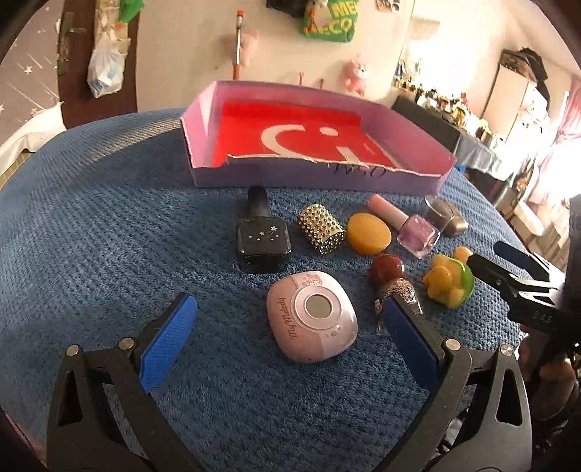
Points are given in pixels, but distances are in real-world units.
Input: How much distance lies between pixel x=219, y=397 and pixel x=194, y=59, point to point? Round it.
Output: Just about 151 centimeters.
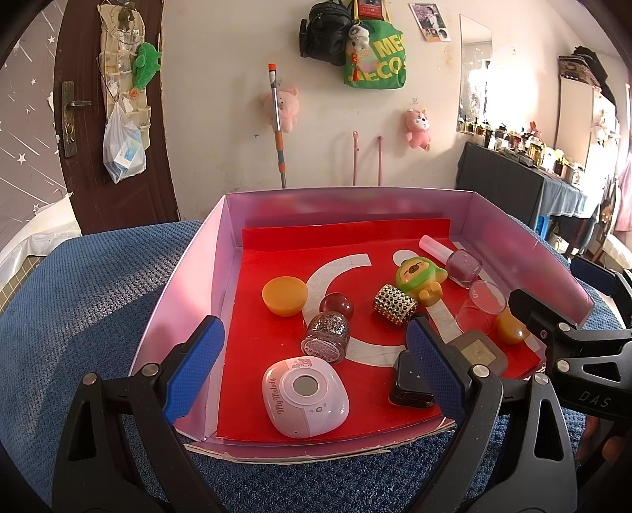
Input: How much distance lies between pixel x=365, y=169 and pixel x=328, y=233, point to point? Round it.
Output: Just about 118 centimeters.
